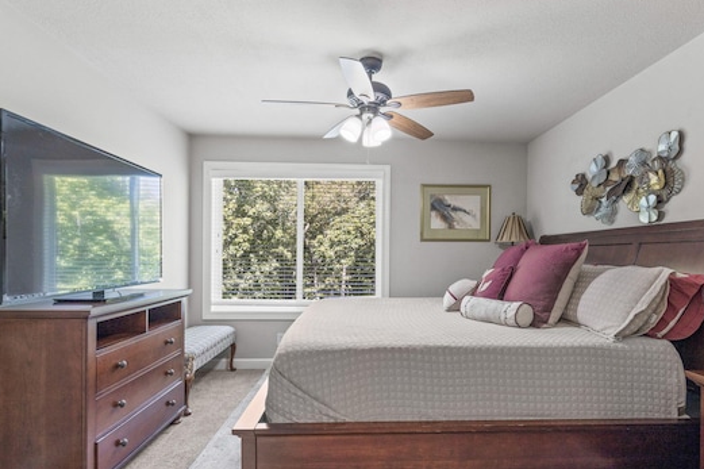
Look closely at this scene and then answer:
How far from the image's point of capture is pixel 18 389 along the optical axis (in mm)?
1787

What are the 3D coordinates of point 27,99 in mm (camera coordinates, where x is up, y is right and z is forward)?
(701, -1686, 2152)

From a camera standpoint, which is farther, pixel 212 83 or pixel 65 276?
pixel 212 83

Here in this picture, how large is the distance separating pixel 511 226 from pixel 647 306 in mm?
2071

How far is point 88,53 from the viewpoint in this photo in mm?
2481

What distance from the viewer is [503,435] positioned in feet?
5.69

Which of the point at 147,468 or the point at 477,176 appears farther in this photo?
the point at 477,176

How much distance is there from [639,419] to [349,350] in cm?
138

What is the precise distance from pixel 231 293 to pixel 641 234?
3.66m

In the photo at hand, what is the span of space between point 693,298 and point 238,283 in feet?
12.3

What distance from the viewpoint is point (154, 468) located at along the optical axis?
2.17 m

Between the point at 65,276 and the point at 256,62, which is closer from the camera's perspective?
the point at 65,276

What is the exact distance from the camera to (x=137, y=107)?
3.18m

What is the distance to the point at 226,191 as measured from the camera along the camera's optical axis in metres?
4.26

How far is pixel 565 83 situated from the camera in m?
2.71

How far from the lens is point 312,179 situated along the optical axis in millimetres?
4197

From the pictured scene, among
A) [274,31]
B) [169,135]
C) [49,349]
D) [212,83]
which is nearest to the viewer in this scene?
[49,349]

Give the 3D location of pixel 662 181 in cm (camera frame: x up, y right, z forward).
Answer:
(31, 185, 228)

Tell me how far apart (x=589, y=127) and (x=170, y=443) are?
3.76 metres

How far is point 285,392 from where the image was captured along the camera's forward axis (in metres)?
1.75

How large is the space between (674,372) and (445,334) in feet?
3.52

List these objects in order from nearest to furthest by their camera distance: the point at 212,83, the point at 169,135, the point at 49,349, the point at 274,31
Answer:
the point at 49,349 < the point at 274,31 < the point at 212,83 < the point at 169,135

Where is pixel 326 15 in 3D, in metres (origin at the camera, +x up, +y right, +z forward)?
(1.08, -0.12, 1.99)
